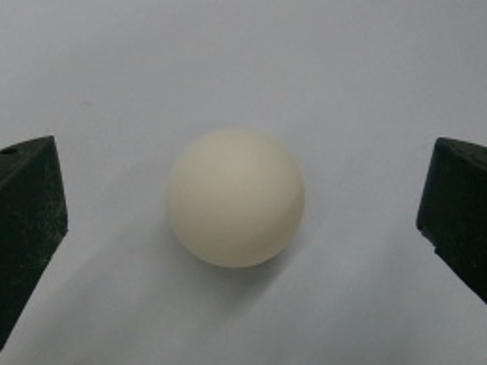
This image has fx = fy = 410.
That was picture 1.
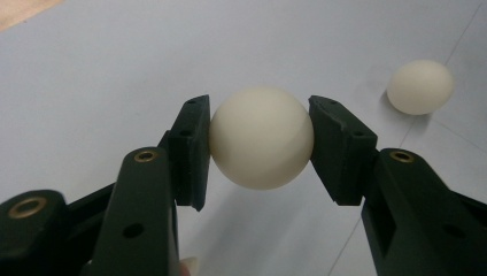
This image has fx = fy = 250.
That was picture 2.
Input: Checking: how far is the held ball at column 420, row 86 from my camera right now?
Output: Approximately 0.170 metres
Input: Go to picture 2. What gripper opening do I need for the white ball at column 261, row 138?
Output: Approximately 0.044 metres
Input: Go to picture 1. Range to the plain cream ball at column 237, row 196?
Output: Approximately 0.100 metres
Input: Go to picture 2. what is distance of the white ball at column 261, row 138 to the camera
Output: Approximately 0.095 metres
